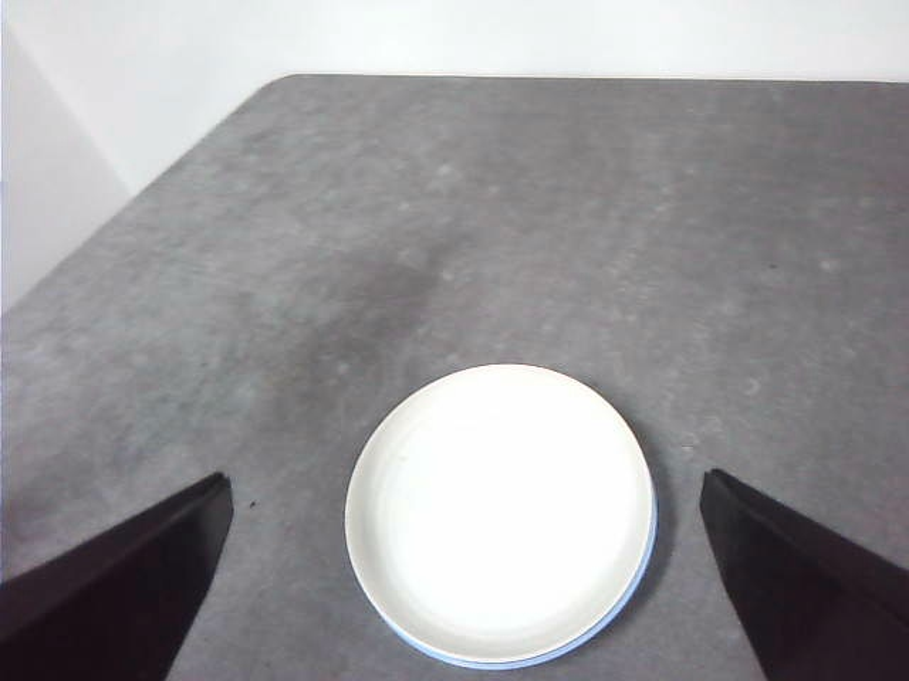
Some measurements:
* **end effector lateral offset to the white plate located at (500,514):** 1 inch right
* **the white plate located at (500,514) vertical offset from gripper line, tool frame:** 8 inches down
